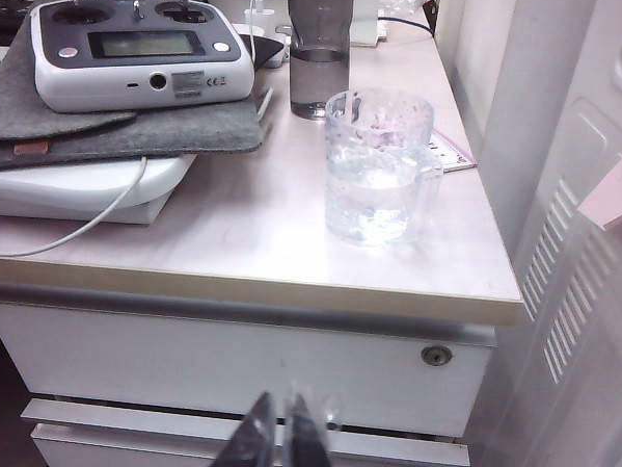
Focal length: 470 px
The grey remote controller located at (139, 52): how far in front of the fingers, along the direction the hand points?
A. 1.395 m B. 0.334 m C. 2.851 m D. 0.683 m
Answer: B
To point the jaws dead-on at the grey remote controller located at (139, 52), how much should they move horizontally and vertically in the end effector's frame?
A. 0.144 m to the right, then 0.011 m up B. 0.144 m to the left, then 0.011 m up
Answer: B
